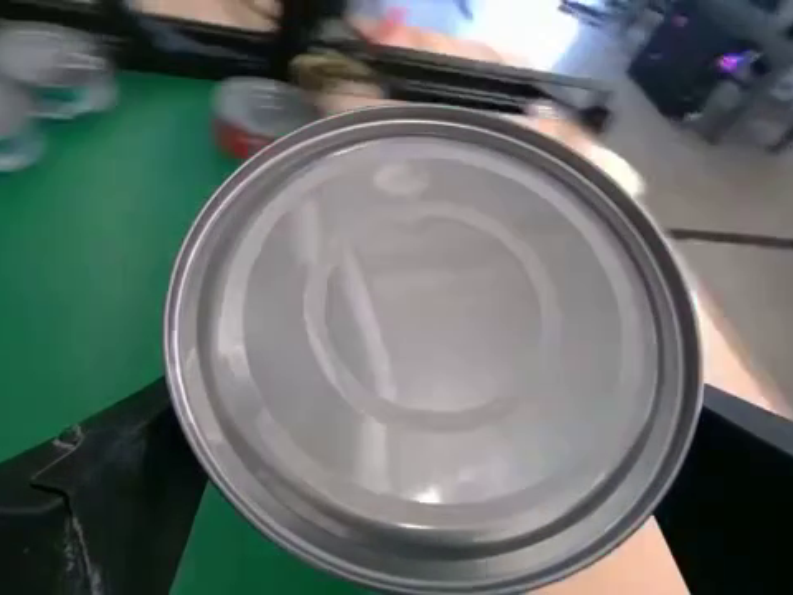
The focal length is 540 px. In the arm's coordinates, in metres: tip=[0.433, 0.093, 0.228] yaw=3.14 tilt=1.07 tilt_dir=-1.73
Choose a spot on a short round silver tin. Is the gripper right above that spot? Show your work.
Short round silver tin: pixel (432, 337)
Spot straight below the gripper: (429, 389)
Error right in the picture ≈ -0.009 m
Error up in the picture ≈ -0.005 m (as if seen from straight overhead; perspective puts the point's pixel above the landing spot)
Picture right, in the arm's axes = (cos(yaw), sin(yaw)) = (cos(3.14), sin(3.14)) = (-1.000, 0.002)
Picture up, in the arm's axes = (-sin(yaw), cos(yaw)) = (-0.002, -1.000)
Move = error right × picture right + error up × picture up = -0.009 × (-1.000, 0.002) + (-0.005) × (-0.002, -1.000) = (0.009, 0.005) m
Target = tip + move = (0.433, 0.093) + (0.009, 0.005) = (0.442, 0.098) m
Length of the move = √(0.009² + 0.005²) = 0.010 m
Lined up (within 0.02 m)? 0.010 < 0.02, so yes
